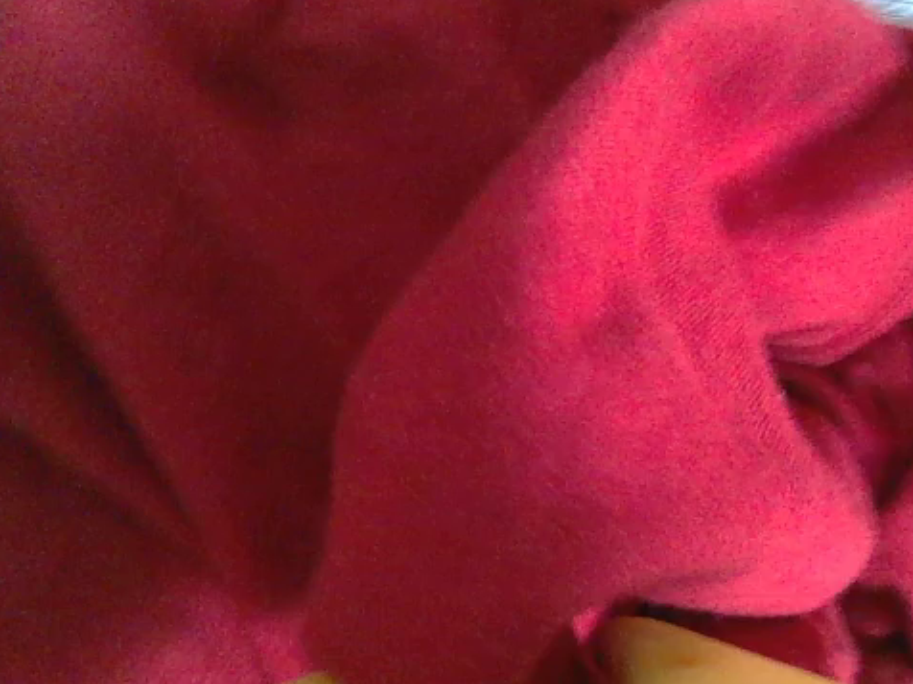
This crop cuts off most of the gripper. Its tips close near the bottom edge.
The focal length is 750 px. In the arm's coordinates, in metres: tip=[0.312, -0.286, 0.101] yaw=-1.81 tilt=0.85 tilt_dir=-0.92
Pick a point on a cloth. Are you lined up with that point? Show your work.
Cloth: at (635, 296)
Where the gripper would land if it went straight down: (354, 603)
Gap right in the picture ≈ 0.001 m
Gap up in the picture ≈ 0.041 m
Picture right, in the arm's axes = (cos(yaw), sin(yaw)) = (cos(-1.81), sin(-1.81)) = (-0.237, -0.972)
Picture up, in the arm's axes = (-sin(yaw), cos(yaw)) = (0.972, -0.237)
Move = gap right × picture right + gap up × picture up = 0.001 × (-0.237, -0.972) + 0.041 × (0.972, -0.237) = (0.040, -0.011) m
Goal = tip + move = (0.312, -0.286) + (0.040, -0.011) = (0.352, -0.297) m
Distance to move = √(0.040² + (-0.011)²) = 0.041 m
Lined up (within 0.02 m)? 0.041 ≥ 0.02, so no
